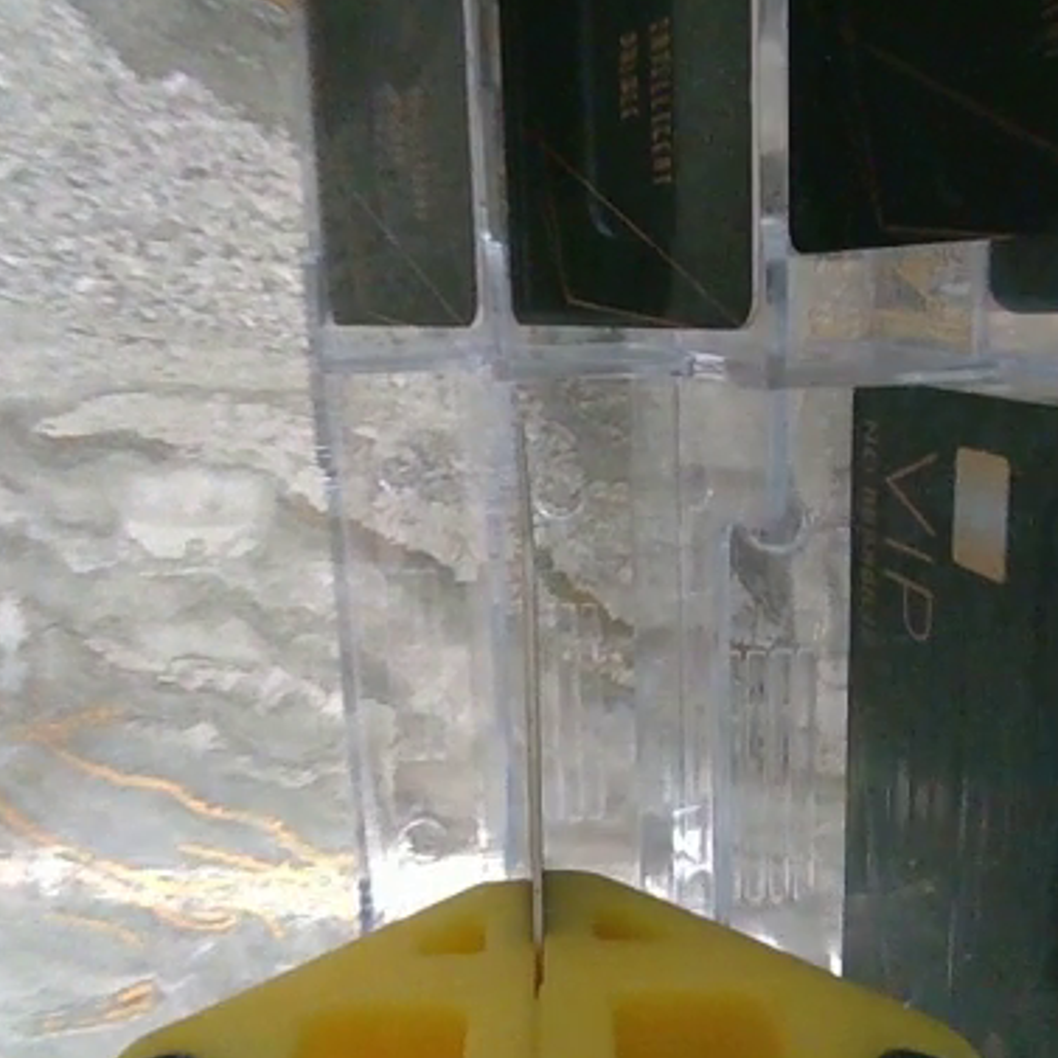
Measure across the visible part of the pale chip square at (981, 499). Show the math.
Physical span ≈ 1.1 cm
Opposite edges: (978, 573), (984, 449)
Span in pixels = √((984 − 978)² + (573 − 449)²) = 124 px
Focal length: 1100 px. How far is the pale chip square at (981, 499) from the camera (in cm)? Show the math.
Depth = focal length × physical span ÷ span in pixels = 1100 × 1.1 ÷ 124 = 9.8 cm
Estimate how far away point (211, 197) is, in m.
0.163
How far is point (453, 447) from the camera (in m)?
0.169
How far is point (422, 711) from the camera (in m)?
0.178
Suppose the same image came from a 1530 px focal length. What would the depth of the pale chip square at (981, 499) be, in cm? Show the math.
Depth = focal length × physical span ÷ span in pixels = 1530 × 1.1 ÷ 124 = 13.6 cm
